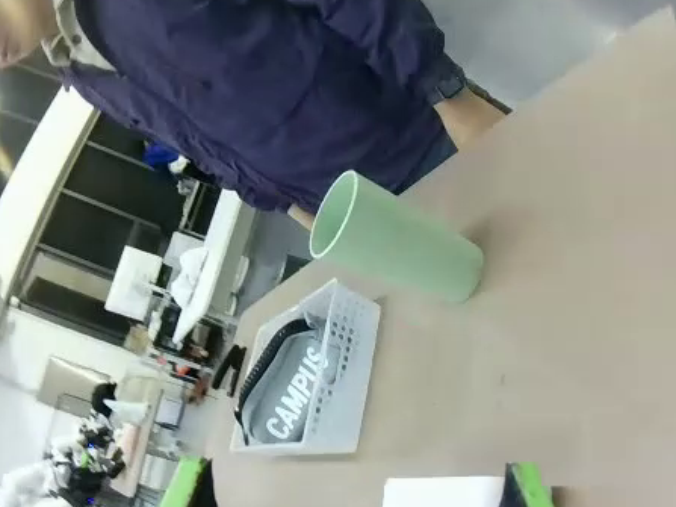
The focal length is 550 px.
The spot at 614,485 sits 31 centimeters from the camera.
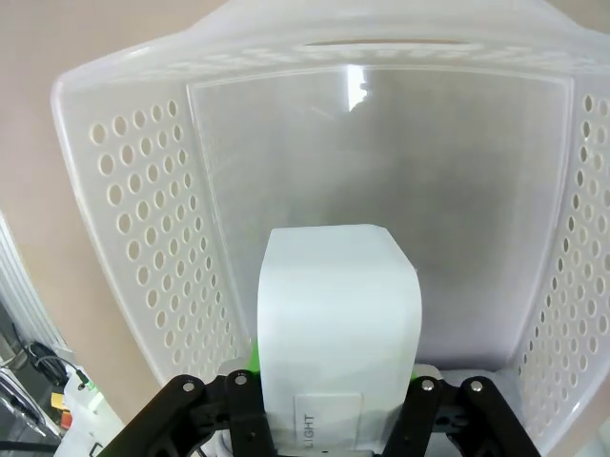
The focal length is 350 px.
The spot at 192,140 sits 16 centimeters from the camera.
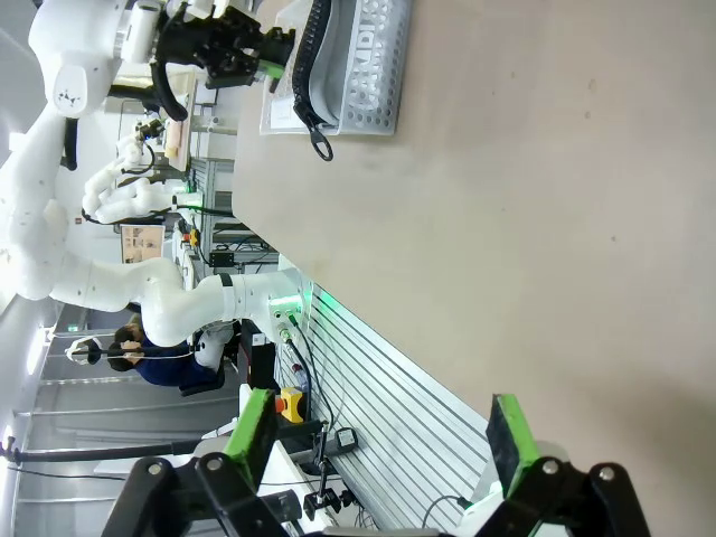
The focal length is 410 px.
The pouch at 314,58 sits 37 centimeters from the camera.
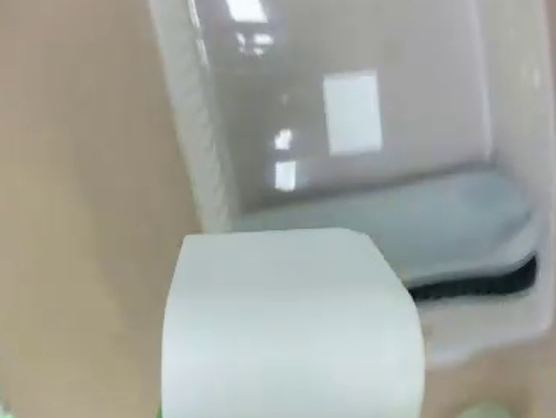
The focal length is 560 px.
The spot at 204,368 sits 8 centimeters from the camera.
